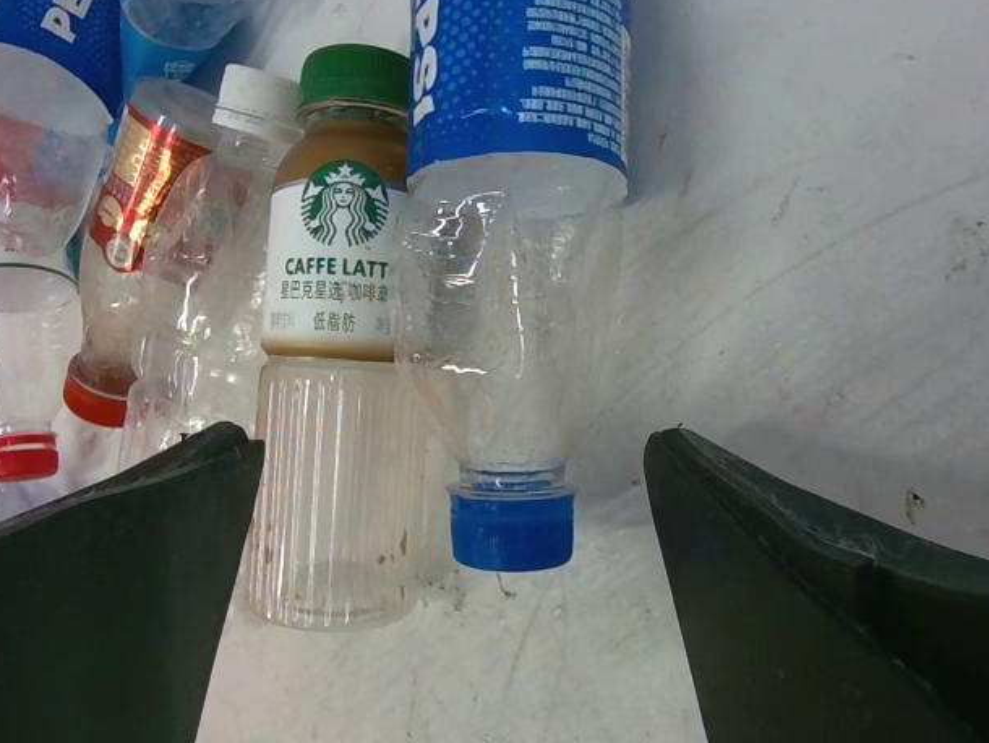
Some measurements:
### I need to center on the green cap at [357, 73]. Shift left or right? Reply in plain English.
To reach the green cap at [357, 73], the hand has to go left.

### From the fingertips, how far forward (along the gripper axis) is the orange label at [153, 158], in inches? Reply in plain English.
Looking down the gripper's axis, the fingertips are behind the orange label at [153, 158] by 5.5 inches.

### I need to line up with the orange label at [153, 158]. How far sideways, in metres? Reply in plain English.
With respect to the gripper tips, the lateral displacement of the orange label at [153, 158] is 0.112 metres to the left.

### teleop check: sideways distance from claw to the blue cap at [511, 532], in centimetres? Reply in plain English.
Centering the tool tip on the blue cap at [511, 532] calls for a sideways translation of 1.4 centimetres to the right.

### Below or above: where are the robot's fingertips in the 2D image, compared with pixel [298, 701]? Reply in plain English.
The robot's fingertips appear above pixel [298, 701] in the 2D image.

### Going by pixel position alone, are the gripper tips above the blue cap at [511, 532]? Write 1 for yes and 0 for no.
1.

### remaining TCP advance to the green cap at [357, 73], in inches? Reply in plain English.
Ignoring sideways offset, the green cap at [357, 73] is ahead of the fingertips along the tool axis by 4.5 inches.

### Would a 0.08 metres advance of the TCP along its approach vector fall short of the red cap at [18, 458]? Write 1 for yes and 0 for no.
1

